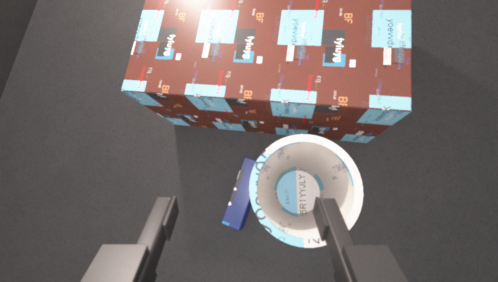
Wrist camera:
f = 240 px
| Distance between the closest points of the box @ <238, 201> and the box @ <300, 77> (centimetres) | 3.4 |
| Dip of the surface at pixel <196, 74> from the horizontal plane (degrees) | 0 |
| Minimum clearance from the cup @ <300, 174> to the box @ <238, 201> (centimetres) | 1.4 |
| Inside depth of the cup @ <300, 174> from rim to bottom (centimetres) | 10.8 |
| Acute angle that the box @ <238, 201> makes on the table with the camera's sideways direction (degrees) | 70 |
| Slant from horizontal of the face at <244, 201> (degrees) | 0 |
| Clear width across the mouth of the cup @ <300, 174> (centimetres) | 6.3 |
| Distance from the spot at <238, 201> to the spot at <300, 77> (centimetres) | 13.6 |
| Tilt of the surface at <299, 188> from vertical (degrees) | 90 |
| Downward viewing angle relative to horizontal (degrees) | 74 |
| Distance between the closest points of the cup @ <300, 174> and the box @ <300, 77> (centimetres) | 2.6 |
